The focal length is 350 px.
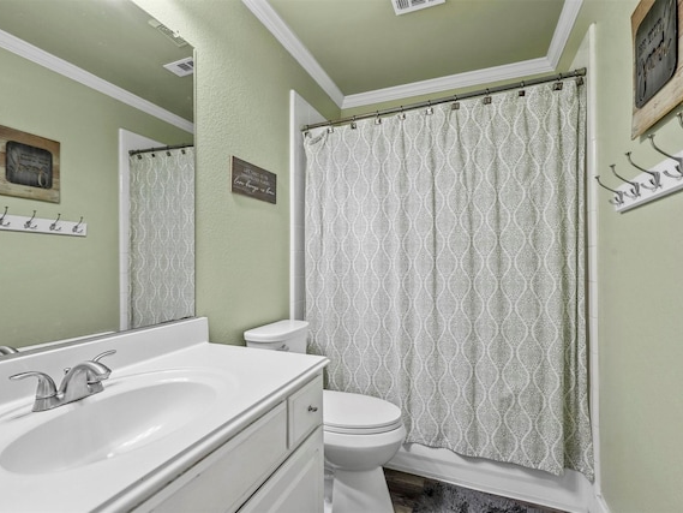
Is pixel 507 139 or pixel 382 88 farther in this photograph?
pixel 382 88

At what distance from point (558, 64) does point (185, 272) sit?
2444 mm

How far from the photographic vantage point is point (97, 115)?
38.3 inches

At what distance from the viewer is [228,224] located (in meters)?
1.54

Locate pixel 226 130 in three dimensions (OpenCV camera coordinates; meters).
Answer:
(-0.51, -0.56, 1.52)

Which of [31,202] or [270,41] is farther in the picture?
[270,41]

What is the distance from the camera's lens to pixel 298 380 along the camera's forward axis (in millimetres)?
952

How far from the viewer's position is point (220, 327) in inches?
58.2

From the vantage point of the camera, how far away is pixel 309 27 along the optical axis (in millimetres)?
1927

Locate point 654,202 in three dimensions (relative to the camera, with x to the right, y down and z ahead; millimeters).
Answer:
(899, -155, 1038)

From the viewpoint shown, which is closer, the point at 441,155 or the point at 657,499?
the point at 657,499

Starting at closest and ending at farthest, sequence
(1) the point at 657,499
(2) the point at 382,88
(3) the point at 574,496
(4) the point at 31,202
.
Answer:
1. (4) the point at 31,202
2. (1) the point at 657,499
3. (3) the point at 574,496
4. (2) the point at 382,88

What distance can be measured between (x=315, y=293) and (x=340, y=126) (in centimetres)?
103

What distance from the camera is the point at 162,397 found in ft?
3.07

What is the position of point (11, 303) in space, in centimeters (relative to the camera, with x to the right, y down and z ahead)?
(-78, 11, 79)

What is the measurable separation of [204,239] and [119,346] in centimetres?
52

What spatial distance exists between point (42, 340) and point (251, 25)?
5.40 feet

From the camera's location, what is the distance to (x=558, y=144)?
5.44 ft

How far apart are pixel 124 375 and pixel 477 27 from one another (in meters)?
2.35

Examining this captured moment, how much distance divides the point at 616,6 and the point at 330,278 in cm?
164

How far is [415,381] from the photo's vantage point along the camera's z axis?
1869mm

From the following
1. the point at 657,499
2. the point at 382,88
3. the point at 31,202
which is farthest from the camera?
the point at 382,88

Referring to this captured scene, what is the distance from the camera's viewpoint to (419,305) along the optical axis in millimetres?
1864
